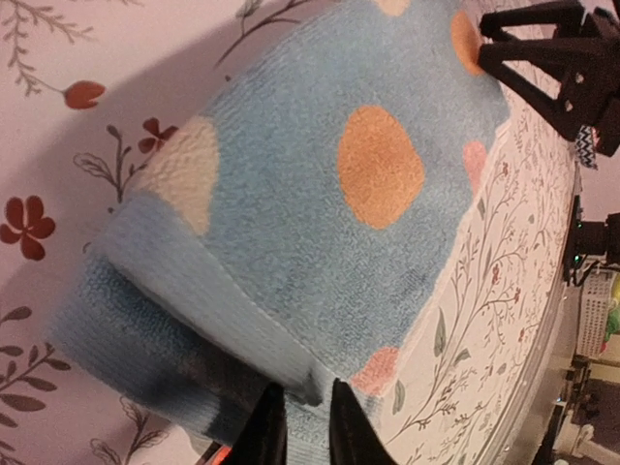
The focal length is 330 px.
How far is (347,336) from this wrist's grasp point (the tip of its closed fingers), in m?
0.03

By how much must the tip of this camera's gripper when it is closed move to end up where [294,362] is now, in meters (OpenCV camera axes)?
(-0.004, -0.009, 0.006)

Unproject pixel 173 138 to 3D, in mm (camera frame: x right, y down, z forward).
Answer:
(-36, -24, 81)

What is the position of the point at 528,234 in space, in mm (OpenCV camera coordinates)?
(224, 7, 283)

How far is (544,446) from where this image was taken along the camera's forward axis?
59.3cm

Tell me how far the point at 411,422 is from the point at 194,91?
201 millimetres

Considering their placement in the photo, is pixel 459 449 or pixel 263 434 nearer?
pixel 263 434

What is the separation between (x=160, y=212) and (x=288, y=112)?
0.05 m

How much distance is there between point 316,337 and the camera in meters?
0.11

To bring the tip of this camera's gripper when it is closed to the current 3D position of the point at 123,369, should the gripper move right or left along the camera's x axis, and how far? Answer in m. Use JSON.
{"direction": "left", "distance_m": 0.046}

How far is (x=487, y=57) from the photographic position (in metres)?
0.16

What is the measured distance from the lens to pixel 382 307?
0.413ft

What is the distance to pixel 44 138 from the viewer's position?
67mm

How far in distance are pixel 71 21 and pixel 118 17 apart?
0.01 metres

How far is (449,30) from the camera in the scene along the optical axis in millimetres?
161

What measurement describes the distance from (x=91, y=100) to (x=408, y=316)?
14.4 cm

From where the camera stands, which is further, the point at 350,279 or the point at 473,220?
the point at 473,220

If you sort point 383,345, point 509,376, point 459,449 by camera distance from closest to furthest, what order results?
point 383,345, point 459,449, point 509,376

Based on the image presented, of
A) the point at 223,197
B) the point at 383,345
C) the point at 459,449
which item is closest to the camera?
the point at 223,197

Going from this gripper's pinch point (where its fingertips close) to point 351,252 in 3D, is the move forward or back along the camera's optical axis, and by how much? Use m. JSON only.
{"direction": "forward", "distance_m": 0.020}

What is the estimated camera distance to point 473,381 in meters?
0.22

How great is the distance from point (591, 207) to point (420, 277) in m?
0.83

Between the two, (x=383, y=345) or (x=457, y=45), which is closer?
(x=383, y=345)

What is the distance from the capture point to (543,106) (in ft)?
0.52

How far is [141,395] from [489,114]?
0.748 feet

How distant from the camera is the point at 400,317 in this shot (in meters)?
0.13

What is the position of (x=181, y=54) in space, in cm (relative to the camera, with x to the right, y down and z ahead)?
(-3.9, -5.4, 8.9)
